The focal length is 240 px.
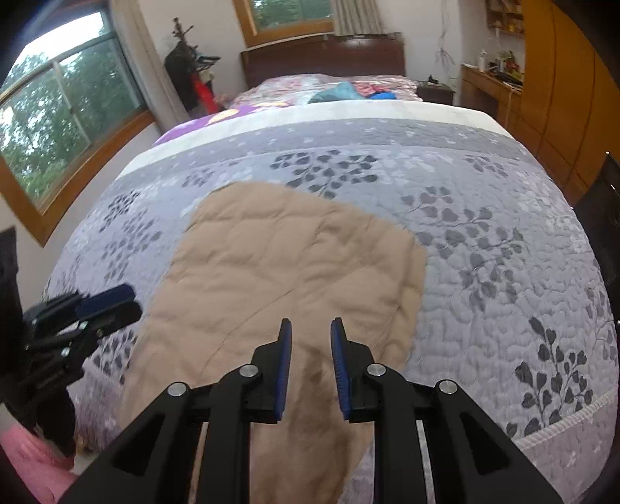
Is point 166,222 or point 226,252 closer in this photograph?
point 226,252

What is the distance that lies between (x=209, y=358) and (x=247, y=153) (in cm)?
46.1

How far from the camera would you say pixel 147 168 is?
63.0 centimetres

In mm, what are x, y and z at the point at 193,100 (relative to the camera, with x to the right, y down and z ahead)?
(-1186, -1667, 1782)

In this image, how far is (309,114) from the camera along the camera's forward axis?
0.567m

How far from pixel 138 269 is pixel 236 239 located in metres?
0.259

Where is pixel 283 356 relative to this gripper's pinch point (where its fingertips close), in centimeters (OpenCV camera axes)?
(-1.2, 0.0, -3.9)

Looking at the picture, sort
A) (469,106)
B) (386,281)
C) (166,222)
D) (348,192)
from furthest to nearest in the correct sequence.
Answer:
(469,106)
(166,222)
(348,192)
(386,281)

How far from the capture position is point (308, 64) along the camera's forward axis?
1.904 meters

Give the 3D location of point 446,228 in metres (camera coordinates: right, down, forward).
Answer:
(0.176, -0.048, 0.271)

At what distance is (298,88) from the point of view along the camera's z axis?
5.813ft

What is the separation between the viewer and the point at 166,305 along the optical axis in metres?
0.196

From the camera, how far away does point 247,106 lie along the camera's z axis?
1.029m

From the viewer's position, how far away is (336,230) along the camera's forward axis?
0.665ft

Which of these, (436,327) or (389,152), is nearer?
(436,327)

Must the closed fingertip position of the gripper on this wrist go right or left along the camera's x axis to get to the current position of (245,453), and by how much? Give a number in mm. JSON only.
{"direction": "left", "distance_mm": 18}

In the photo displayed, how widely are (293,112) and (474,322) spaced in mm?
692

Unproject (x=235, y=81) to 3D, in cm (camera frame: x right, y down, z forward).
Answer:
(-89.0, -218.6, 210.9)

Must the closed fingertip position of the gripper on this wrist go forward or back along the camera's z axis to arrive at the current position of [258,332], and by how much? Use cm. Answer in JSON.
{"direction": "forward", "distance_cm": 3.7}

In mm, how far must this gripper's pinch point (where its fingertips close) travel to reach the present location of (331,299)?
48

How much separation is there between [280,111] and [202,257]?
63.2 centimetres

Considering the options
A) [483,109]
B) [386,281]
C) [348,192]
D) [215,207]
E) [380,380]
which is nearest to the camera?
[380,380]

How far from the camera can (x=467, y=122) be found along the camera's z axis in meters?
0.444

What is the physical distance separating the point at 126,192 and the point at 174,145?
0.264m

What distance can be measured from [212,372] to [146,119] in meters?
2.334

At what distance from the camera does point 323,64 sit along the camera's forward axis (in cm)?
188.9

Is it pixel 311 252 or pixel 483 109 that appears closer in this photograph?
pixel 311 252
